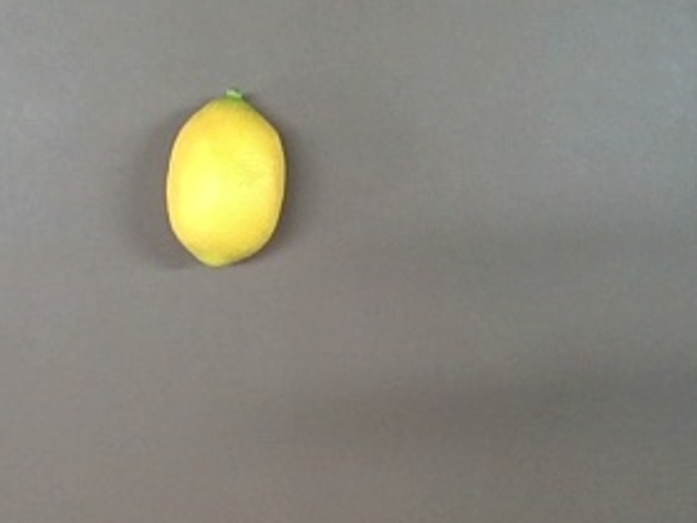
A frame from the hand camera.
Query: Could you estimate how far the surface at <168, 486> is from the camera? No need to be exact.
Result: 0.56 m
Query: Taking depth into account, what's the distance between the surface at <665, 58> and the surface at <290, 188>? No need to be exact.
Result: 0.22 m
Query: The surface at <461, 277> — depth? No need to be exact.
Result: 0.58 m
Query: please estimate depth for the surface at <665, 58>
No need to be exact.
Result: 0.59 m
